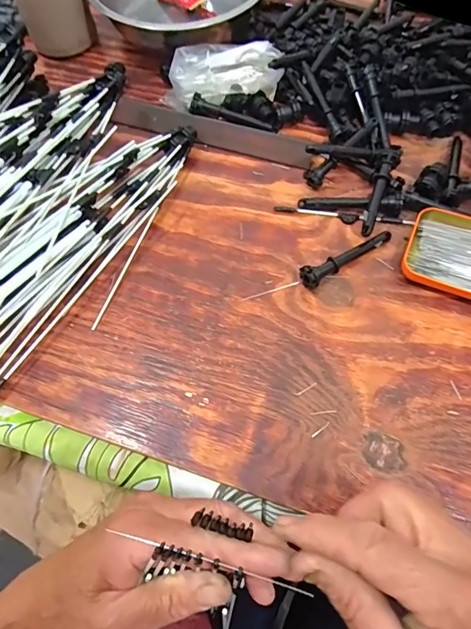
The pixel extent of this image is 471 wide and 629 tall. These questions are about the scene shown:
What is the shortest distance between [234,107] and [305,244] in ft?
0.59

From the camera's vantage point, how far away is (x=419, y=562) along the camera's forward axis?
7.11 inches

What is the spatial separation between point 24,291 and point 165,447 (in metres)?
0.17

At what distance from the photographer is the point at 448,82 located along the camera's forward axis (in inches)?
17.86

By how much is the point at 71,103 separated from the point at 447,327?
1.264ft

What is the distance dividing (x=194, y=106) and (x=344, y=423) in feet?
1.18

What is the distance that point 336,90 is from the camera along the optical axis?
17.97 inches

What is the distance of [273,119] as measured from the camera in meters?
0.46

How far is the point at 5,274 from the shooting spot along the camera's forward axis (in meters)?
0.35

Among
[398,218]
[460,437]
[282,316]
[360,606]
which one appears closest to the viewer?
[360,606]

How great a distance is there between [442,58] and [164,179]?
1.170 ft

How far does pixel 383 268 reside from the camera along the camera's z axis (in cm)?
38.7

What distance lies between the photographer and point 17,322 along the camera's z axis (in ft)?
1.16

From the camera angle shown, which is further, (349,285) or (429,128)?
(429,128)

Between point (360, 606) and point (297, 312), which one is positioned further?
point (297, 312)

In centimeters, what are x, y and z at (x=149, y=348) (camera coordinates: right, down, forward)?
(-7.3, 2.9, 36.2)

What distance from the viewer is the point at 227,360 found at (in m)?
0.35

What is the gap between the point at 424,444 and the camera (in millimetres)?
316

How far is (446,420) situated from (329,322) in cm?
11.6

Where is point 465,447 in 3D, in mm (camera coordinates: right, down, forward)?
(169, 97, 314)

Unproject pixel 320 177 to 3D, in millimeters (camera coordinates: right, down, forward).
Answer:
(83, -134, 419)

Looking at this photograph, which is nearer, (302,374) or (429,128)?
(302,374)

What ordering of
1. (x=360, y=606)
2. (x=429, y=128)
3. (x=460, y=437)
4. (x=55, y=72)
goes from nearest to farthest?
(x=360, y=606)
(x=460, y=437)
(x=429, y=128)
(x=55, y=72)
